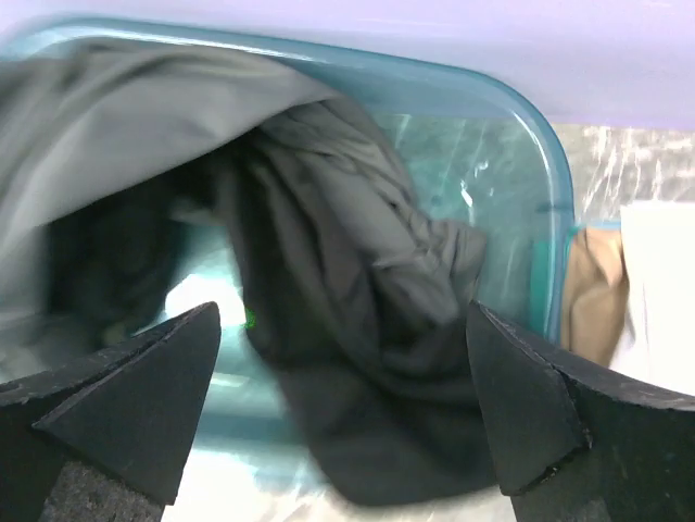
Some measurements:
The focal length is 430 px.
Distance from the spot at pixel [450, 249] to the spot at pixel [83, 122] in mm? Number only. 227
distance from camera to the spot at pixel [214, 235] in mm? Number only. 311
What's the distance to the spot at pixel [368, 363] from the camera position in mm? Number only. 236
depth from camera for the spot at pixel [127, 209]
(Unit: mm) Number only. 260
Given the spot at pixel [275, 150] and the spot at pixel [83, 122], return the one farther from the camera. spot at pixel [275, 150]
distance camera the spot at pixel [68, 82]
(Unit: mm) Number only. 228
